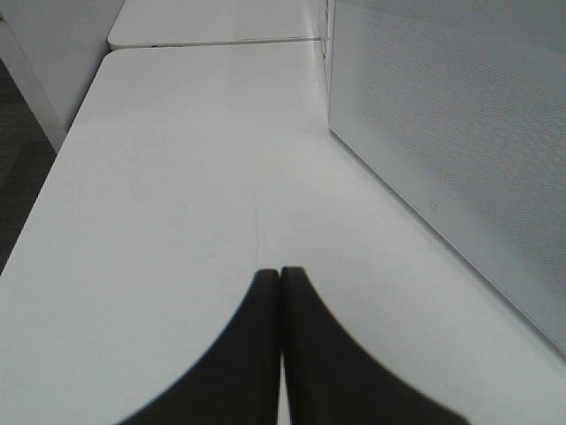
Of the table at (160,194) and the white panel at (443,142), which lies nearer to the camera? the white panel
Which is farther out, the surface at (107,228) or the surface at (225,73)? the surface at (225,73)
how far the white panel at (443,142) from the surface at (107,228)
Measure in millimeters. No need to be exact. 336 millimeters
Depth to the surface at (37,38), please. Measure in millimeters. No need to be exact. 526 millimeters
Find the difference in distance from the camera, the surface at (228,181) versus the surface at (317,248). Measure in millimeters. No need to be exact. 68 millimeters
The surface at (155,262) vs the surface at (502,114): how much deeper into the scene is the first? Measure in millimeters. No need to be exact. 125 millimeters
